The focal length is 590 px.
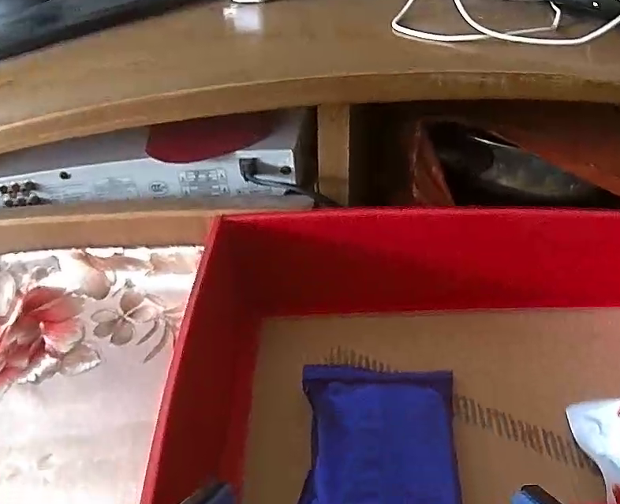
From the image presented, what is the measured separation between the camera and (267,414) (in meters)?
0.295

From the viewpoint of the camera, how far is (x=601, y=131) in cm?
43.1

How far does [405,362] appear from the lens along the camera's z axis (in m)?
0.316

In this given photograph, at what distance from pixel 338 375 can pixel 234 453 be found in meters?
0.068

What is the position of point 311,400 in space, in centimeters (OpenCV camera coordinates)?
(0.0, 7.5, 29.2)

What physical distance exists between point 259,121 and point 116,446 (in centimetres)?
24.3

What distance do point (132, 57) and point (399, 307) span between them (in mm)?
257

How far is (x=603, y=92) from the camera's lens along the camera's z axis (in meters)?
0.319

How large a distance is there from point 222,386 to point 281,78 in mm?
169

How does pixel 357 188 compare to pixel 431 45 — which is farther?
pixel 357 188

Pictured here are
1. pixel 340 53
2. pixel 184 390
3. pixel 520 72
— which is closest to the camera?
pixel 184 390

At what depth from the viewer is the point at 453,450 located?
259mm

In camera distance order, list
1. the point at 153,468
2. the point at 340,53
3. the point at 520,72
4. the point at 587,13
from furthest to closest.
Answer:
the point at 587,13 > the point at 340,53 > the point at 520,72 > the point at 153,468

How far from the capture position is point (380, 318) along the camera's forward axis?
0.345m

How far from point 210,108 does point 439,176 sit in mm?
179

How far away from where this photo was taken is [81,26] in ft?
1.557

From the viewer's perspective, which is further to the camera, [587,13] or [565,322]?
[587,13]

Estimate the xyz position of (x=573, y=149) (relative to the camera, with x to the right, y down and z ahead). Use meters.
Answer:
(0.200, -0.086, 0.421)

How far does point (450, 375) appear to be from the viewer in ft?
0.978

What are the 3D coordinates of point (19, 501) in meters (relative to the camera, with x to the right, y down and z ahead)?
(-0.155, 0.120, 0.260)

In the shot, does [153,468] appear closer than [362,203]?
Yes

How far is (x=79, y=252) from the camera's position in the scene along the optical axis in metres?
0.390

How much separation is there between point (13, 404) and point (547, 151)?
0.407 meters
